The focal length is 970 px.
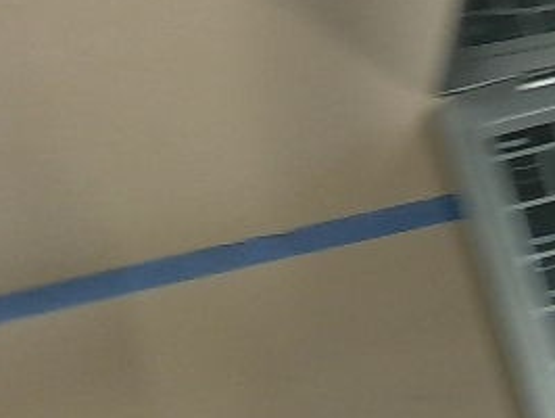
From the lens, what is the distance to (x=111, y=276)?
0.344 m

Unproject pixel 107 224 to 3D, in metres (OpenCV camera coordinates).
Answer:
(-0.060, 0.005, 0.347)

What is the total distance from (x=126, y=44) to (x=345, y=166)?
9.2 centimetres

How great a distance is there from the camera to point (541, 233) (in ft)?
1.118

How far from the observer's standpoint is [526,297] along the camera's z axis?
33.6 centimetres

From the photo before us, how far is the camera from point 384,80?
35.7cm

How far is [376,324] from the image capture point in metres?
0.339

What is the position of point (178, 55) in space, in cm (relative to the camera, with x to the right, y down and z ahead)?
(-3.6, -5.7, 36.0)

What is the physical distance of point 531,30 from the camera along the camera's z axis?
0.353 meters

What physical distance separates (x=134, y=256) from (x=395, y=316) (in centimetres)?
9.4

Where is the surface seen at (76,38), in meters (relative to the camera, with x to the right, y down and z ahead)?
(-0.074, -0.063, 0.361)

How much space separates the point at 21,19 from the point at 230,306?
5.16 inches

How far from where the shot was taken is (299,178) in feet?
1.148

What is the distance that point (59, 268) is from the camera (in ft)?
1.129

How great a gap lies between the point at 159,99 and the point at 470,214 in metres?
0.120

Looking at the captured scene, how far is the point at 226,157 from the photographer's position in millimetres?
352

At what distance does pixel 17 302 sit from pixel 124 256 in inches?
1.53

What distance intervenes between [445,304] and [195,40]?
5.23 inches
